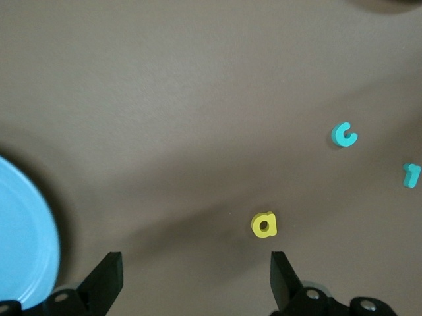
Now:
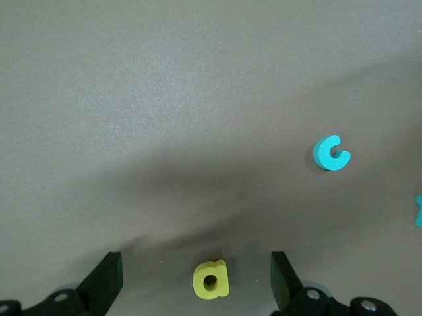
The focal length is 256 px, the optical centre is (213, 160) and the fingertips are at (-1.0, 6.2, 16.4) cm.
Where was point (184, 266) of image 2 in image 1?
[244, 217]
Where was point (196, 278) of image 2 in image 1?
[254, 224]
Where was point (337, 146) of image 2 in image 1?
[348, 130]
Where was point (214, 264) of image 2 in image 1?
[266, 213]
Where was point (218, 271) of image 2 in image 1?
[269, 218]
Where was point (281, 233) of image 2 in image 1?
[309, 192]
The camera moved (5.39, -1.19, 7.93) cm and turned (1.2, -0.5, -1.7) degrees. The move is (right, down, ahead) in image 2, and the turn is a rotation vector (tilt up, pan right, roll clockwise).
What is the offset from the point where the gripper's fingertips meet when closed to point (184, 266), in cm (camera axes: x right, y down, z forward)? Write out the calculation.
In image 1: (244, 217)
Lens distortion: small
With the camera's turn undone = (244, 217) rotated by (-1.2, 0.5, 1.7) degrees = (245, 224)
Disparity in x = 245 - 184 = 61 px
Pixels from centre = 245 - 213 = 32 px
Depth = (focal length * move right - pixels from centre * move ahead) / disparity = (256 * 5.39 - 32 * 7.93) / 61 = (1379.84 - 253.76) / 61 = 1126.08 / 61 = 18.5 cm
Right of the camera = (x - centre x) * depth / focal length = (184 - 213) * 18.5 / 256 = -2.1 cm
Down from the camera = (y - centre y) * depth / focal length = (266 - 160) * 18.5 / 256 = 7.7 cm
Offset = (right, down, depth) - fingertips = (-2.1, 7.7, 18.5) - (-1.0, 6.2, 16.4) = (-1.1, 1.5, 2.1) cm
Is that point where the fingertips would close? no
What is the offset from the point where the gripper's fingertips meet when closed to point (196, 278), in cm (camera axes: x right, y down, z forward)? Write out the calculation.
In image 1: (254, 224)
Lens distortion: small
With the camera's turn undone = (254, 224) rotated by (-1.2, 0.5, 1.7) degrees = (255, 231)
Disparity in x = 255 - 196 = 59 px
Pixels from centre = 255 - 213 = 42 px
Depth = (focal length * move right - pixels from centre * move ahead) / disparity = (256 * 5.39 - 42 * 7.93) / 59 = (1379.84 - 333.06) / 59 = 1046.78 / 59 = 17.7 cm
Right of the camera = (x - centre x) * depth / focal length = (196 - 213) * 17.7 / 256 = -1.2 cm
Down from the camera = (y - centre y) * depth / focal length = (278 - 160) * 17.7 / 256 = 8.2 cm
Offset = (right, down, depth) - fingertips = (-1.2, 8.2, 17.7) - (-1.0, 6.2, 16.4) = (-0.2, 2.0, 1.3) cm
Is that point where the fingertips would close? no
